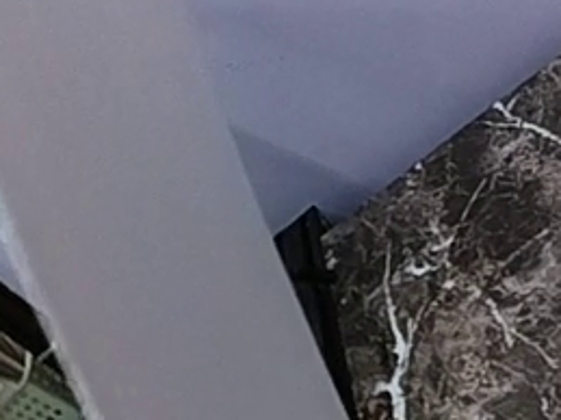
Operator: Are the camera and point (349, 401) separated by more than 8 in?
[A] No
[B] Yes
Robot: B
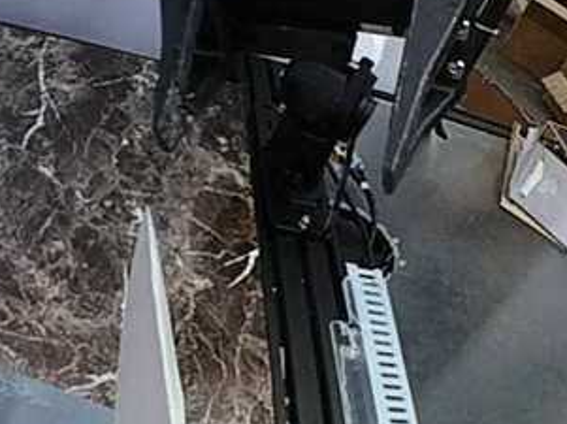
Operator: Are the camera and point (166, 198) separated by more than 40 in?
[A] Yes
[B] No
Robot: B
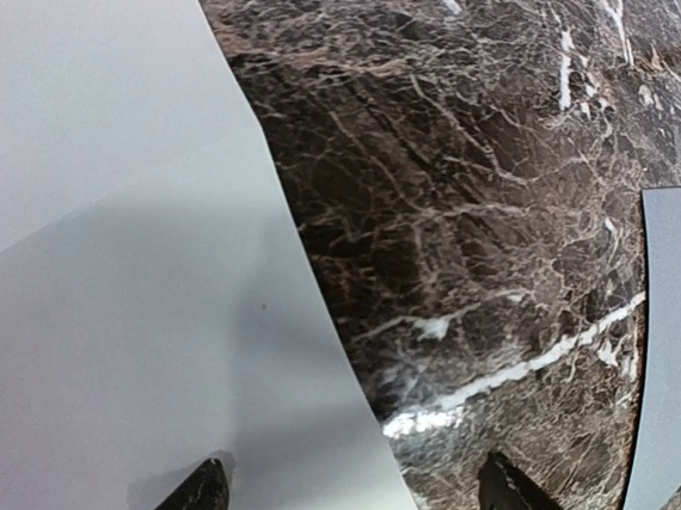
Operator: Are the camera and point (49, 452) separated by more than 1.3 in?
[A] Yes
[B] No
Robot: A
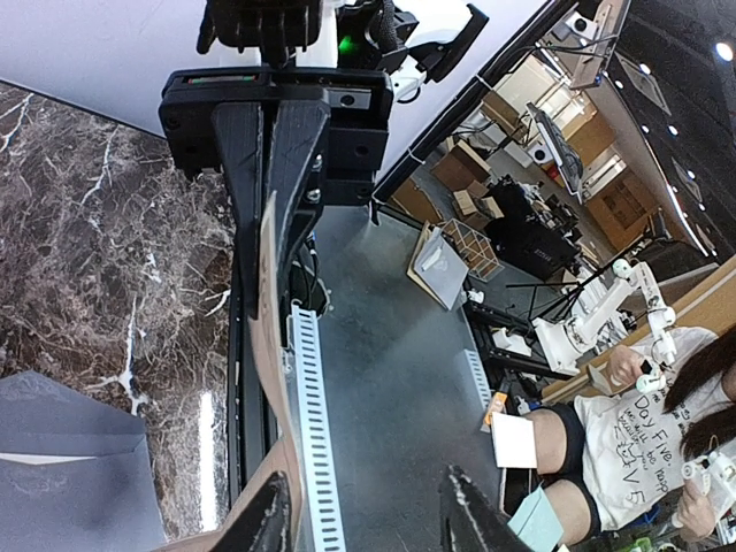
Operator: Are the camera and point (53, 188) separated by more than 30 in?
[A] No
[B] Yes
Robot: A
